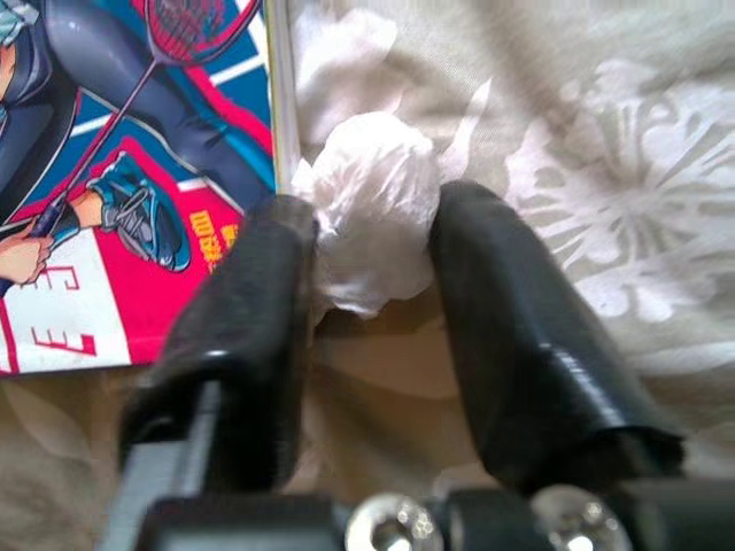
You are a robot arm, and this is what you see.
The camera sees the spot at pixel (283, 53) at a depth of 100 millimeters.
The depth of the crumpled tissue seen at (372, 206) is 90 millimeters.
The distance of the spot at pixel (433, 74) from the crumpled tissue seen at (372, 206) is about 33 millimeters.
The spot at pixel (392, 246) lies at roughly 94 millimeters from the camera.
